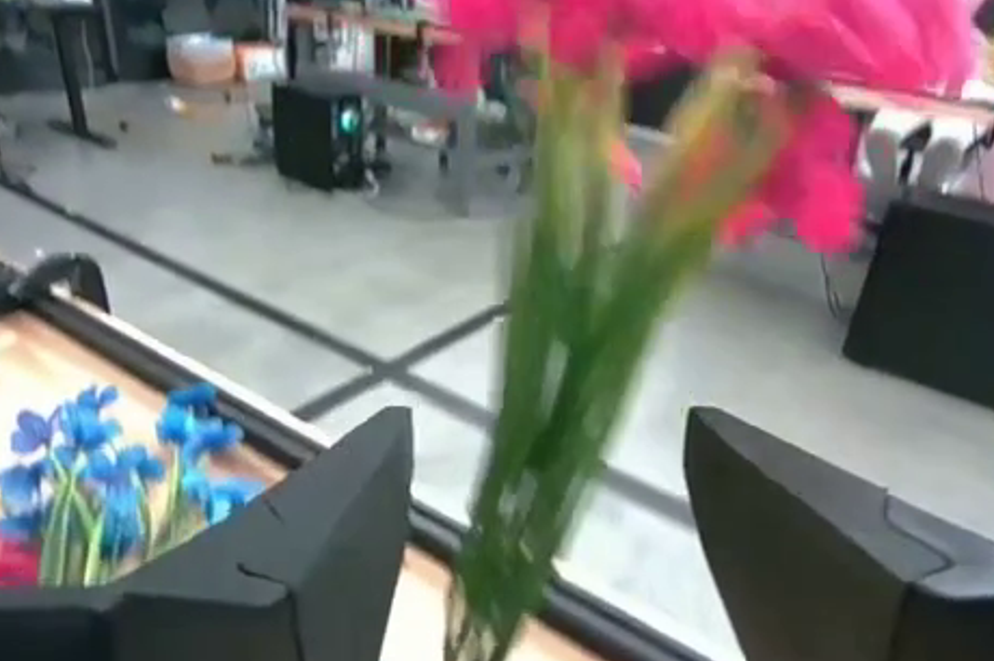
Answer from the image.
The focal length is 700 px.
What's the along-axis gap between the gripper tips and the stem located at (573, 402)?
About 1.7 cm along the axis.
